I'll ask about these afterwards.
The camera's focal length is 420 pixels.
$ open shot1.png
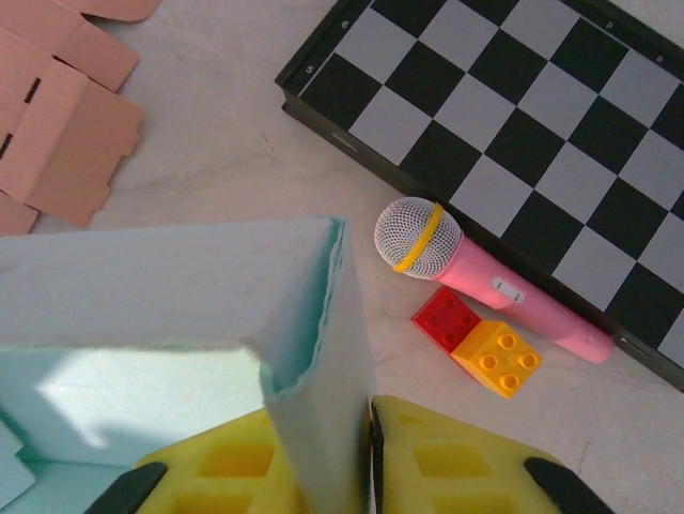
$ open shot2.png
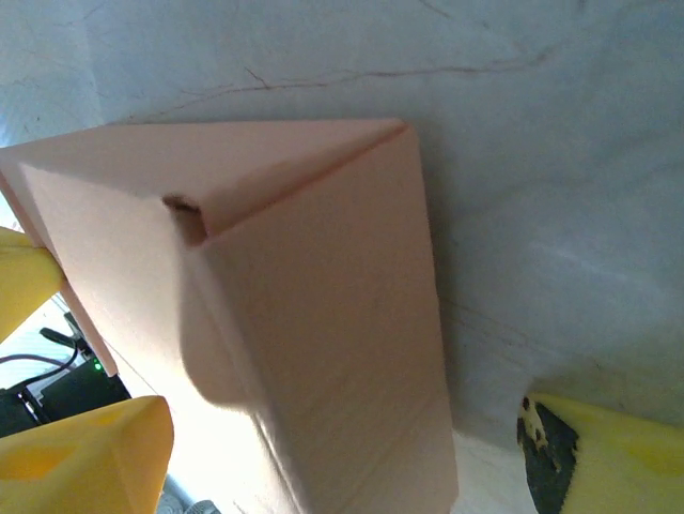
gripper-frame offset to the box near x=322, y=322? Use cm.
0 left, then 3 up, then 1 back
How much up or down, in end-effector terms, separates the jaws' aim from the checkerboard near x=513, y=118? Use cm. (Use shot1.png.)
3 up
